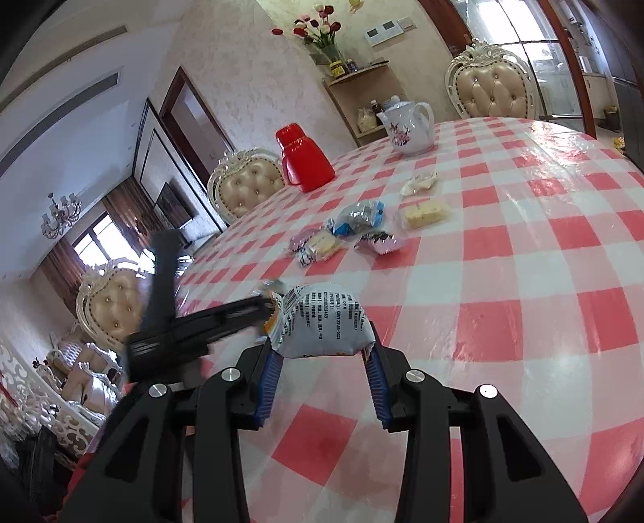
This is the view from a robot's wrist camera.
Who is nearer to the camera, the spot at pixel (309,445) or the spot at pixel (308,258)? spot at pixel (309,445)
Tell me the distance from the camera to the spot at pixel (267,354). (in mm) Digits only. 92
Give me the direct distance from the spot at pixel (396,192) to the spot at pixel (299,155). (in mm) Digits only. 417
distance camera the spot at pixel (339,333)
(in mm) Digits only. 101
Tell me the distance from the viewpoint to the spot at pixel (299,155). (in mm) Digits only. 733
Which of the spot at pixel (340,75) and the spot at pixel (396,192) is at the front, depth-wise? spot at pixel (396,192)
Give the 3D distance separating the spot at pixel (309,445) and the spot at pixel (339,333). (in mm) Digits only. 120
